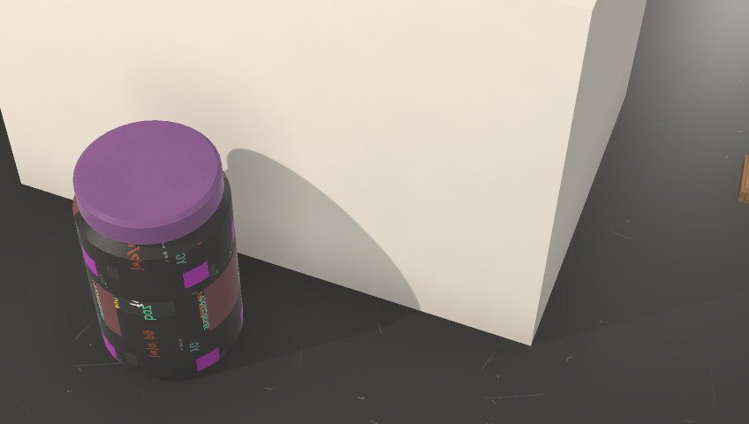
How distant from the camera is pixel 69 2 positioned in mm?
601

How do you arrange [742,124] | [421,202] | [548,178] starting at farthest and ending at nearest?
[742,124], [421,202], [548,178]

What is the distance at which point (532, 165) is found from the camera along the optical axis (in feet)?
1.851

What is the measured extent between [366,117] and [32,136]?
0.209 metres

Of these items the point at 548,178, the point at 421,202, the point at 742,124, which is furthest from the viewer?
the point at 742,124

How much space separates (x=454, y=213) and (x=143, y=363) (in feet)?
0.553

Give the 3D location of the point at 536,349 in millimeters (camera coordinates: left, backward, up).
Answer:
(-83, -656, -70)

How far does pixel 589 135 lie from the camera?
63.1cm

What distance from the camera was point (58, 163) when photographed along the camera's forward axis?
69.8 cm

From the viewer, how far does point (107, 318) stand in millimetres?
614

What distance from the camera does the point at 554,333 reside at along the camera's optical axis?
663mm

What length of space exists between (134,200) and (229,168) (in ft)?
0.300

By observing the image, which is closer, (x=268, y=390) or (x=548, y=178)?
(x=548, y=178)

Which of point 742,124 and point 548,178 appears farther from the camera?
point 742,124

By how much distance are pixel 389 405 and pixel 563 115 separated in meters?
0.181

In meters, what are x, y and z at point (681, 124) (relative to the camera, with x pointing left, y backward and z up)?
(-0.183, -0.766, 0.052)

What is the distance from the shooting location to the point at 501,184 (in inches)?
22.83

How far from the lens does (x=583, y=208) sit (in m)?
0.721

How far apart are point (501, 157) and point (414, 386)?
137 millimetres

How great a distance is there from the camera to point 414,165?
593 millimetres

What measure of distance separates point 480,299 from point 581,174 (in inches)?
3.22

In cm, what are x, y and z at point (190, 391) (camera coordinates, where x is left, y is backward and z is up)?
(9.1, -63.5, -8.9)
